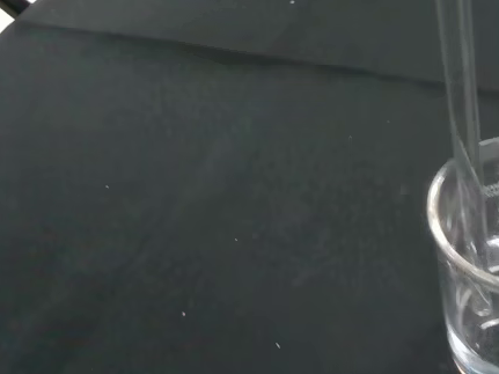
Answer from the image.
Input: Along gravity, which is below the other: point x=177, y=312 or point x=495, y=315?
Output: point x=177, y=312
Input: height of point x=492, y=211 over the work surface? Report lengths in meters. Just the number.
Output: 0.063
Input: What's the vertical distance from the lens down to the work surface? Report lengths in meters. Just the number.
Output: 0.303
